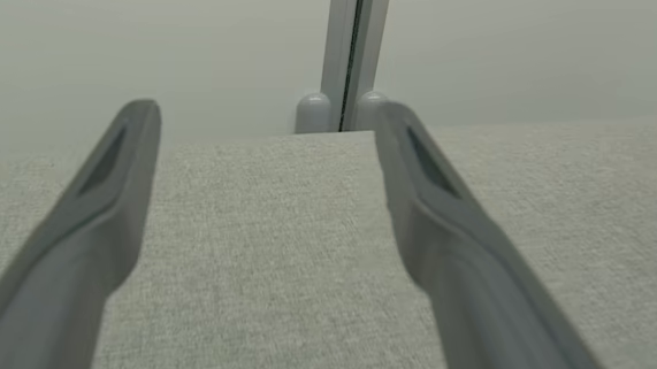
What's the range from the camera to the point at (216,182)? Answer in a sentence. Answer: Along the camera's viewing axis, the point at (216,182) is 291 millimeters out.
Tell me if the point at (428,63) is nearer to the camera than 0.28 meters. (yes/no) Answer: No
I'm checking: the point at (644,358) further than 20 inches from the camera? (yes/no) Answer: No
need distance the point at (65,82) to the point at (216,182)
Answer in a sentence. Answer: Taking depth into account, the point at (65,82) and the point at (216,182) are 365 millimeters apart.
